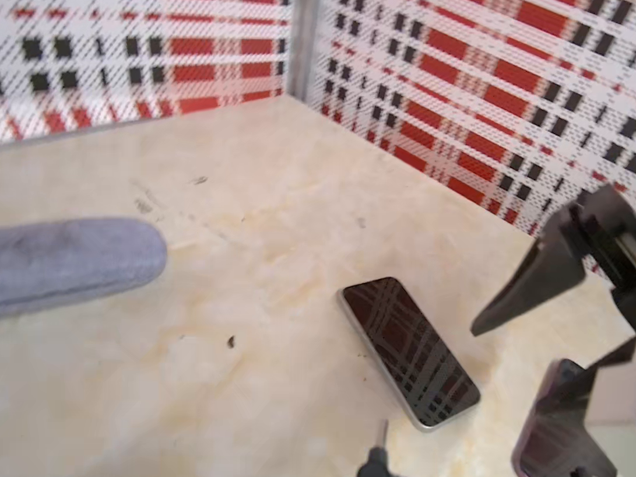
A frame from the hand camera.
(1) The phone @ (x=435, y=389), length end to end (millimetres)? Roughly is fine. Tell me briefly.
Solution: Probably 144 mm.
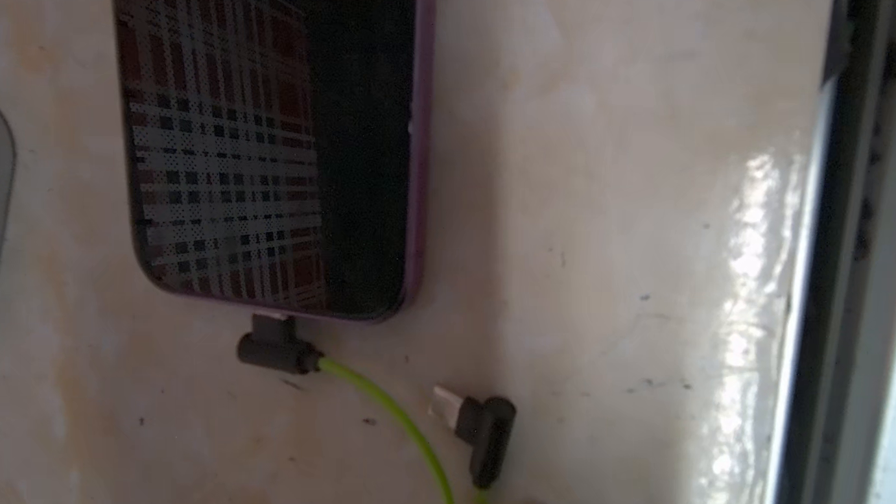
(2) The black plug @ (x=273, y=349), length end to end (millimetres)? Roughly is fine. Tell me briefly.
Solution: Probably 20 mm.
